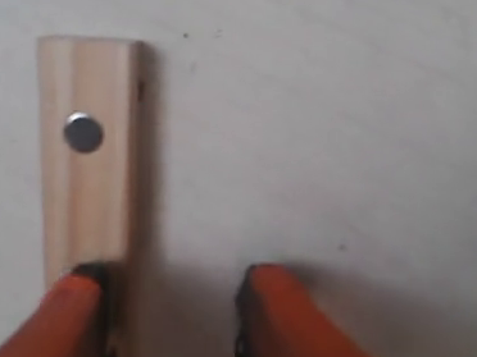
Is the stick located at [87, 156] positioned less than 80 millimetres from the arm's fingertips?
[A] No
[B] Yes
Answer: B
